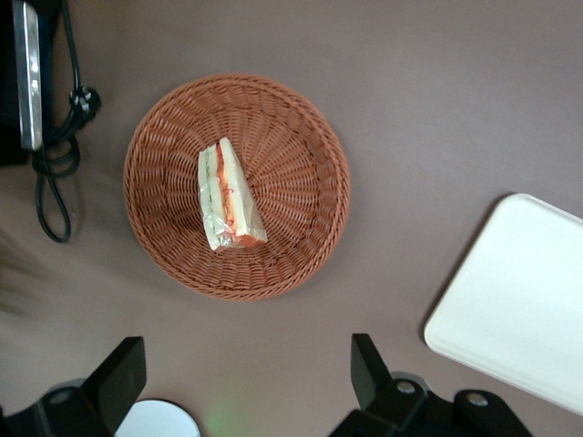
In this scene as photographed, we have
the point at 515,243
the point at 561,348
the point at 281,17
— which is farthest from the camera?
the point at 561,348

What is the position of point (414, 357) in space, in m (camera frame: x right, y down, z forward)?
(0.189, 0.212, 0.554)

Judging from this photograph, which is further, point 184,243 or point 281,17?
point 184,243

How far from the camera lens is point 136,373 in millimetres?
136

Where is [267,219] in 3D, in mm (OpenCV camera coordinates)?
(-37, -5, 496)

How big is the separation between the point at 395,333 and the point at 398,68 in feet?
1.26

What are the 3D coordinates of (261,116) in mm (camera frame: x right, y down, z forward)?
(-43, -141, 468)

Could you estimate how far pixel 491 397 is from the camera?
97 millimetres

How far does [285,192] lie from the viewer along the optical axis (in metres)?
0.48

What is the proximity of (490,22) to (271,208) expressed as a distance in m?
0.37

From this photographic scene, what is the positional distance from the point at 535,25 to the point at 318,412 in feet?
2.10

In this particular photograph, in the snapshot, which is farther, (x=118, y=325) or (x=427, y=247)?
(x=118, y=325)

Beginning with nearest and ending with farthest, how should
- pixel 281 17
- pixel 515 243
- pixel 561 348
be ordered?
pixel 281 17, pixel 515 243, pixel 561 348

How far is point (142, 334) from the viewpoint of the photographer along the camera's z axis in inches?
22.44

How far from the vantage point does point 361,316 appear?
0.54 meters

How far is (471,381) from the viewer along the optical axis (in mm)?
558

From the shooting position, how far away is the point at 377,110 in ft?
1.55

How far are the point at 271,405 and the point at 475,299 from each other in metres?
0.37

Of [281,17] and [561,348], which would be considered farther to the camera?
[561,348]

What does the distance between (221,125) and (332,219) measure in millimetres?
195

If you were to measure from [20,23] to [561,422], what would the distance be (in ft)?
3.00

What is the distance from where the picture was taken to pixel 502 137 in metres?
0.47

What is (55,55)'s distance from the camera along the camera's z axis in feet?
1.56
